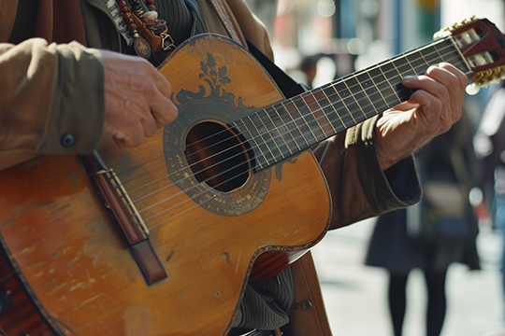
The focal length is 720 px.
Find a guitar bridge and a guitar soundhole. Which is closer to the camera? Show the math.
Guitar bridge: pixel (126, 218), depth ≈ 82.9 cm
Guitar soundhole: pixel (217, 157), depth ≈ 95.4 cm
Depths: 82.9 < 95.4
Answer: guitar bridge
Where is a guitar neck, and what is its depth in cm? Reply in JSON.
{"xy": [338, 104], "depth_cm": 101.8}
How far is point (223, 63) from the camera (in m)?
0.961
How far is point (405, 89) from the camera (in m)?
1.049
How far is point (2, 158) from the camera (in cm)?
76.6
